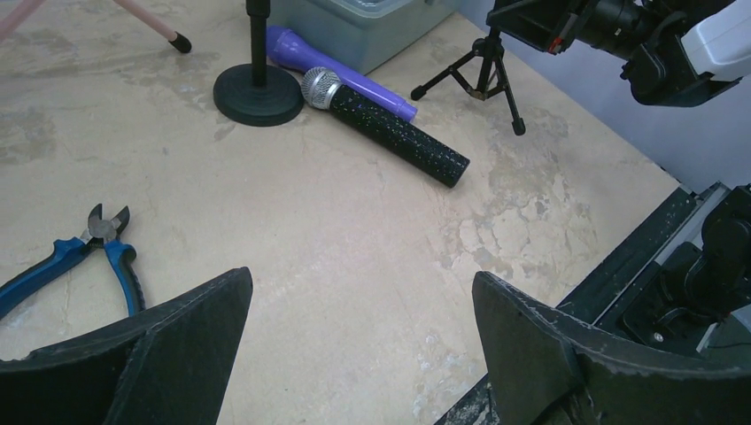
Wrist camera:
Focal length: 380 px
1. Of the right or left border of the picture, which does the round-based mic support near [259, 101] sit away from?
right
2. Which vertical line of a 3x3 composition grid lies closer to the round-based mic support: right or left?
left
